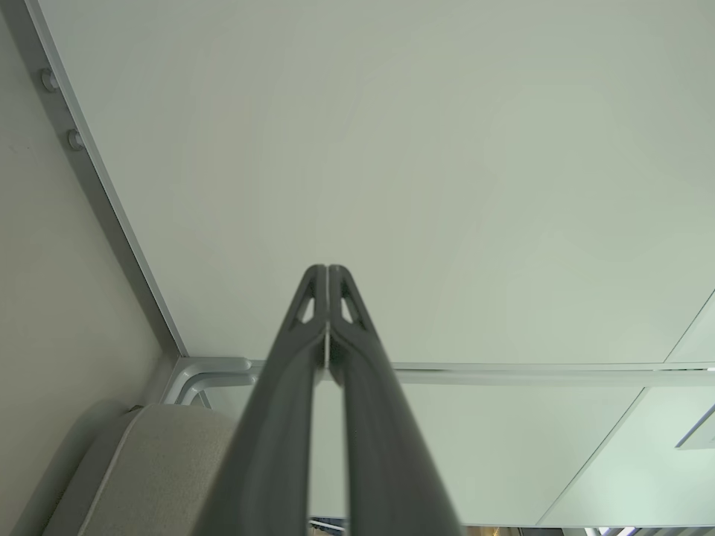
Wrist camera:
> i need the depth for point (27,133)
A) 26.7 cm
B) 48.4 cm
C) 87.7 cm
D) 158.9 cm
B
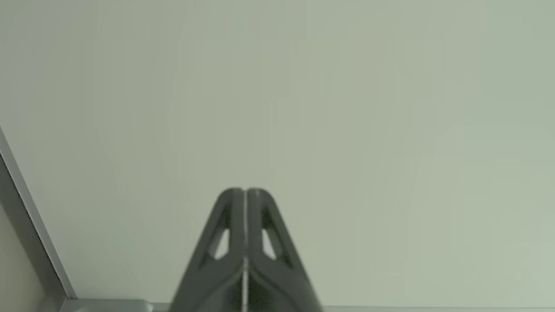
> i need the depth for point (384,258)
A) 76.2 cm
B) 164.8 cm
A
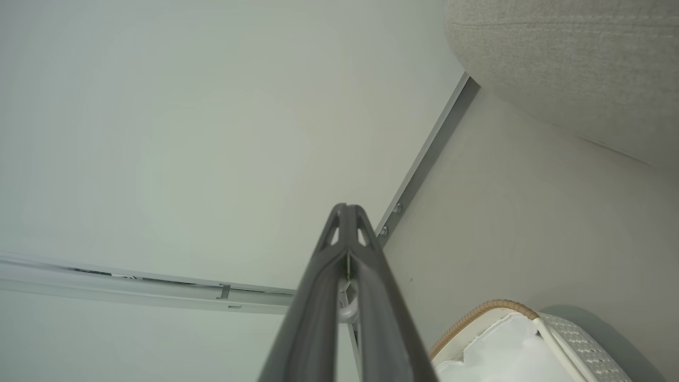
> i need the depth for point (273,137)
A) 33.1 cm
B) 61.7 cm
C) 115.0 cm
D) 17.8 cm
B
